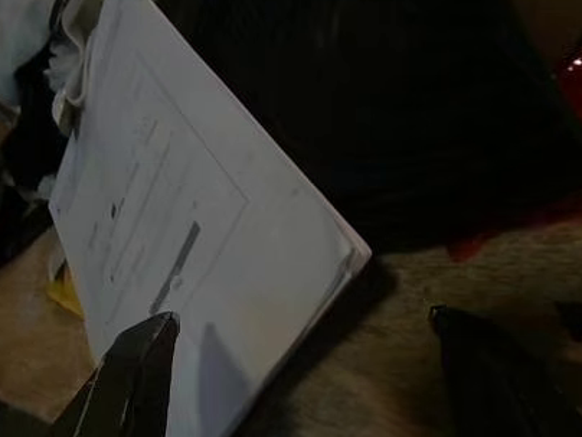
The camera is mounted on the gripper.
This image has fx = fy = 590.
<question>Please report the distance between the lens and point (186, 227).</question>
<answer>16.3cm</answer>
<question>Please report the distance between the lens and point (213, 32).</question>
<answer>16.7cm</answer>
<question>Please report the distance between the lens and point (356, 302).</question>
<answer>13.5cm</answer>
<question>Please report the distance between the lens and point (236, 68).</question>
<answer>16.0cm</answer>
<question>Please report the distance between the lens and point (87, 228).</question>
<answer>21.8cm</answer>
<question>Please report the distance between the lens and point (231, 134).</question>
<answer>14.8cm</answer>
